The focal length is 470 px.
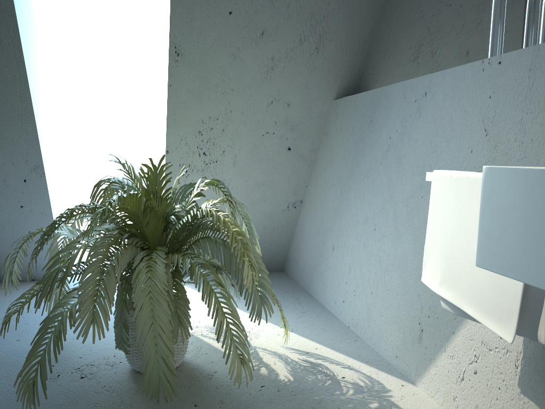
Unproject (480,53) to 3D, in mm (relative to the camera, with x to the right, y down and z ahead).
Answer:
(749, -544, 1701)

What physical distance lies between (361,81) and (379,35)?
0.28 m

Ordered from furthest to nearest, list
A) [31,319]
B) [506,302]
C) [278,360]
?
[31,319]
[278,360]
[506,302]

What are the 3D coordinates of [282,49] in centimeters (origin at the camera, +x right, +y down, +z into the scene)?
(5, -80, 244)

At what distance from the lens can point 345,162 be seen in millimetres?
2564

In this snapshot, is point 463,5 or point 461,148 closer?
point 461,148

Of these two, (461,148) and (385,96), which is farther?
(385,96)

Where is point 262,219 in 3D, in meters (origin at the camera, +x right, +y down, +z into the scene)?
(-0.07, 0.10, 3.28)

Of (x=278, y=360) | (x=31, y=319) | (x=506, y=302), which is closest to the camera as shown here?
(x=506, y=302)

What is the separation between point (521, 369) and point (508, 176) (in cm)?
77

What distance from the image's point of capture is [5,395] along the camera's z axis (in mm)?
1730

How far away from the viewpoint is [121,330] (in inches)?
68.3

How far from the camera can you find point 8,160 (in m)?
2.58

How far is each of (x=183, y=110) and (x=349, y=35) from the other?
0.97 meters

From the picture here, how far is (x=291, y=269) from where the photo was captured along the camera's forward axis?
11.5ft

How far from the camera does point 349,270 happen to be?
2513mm

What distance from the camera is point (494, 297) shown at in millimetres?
1178

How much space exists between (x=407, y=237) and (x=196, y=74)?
1345 mm

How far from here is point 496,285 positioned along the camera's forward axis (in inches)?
46.0

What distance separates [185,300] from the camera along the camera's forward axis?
1766 mm

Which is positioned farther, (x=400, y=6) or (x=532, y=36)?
(x=400, y=6)

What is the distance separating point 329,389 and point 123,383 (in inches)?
31.8

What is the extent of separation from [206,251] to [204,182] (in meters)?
0.34
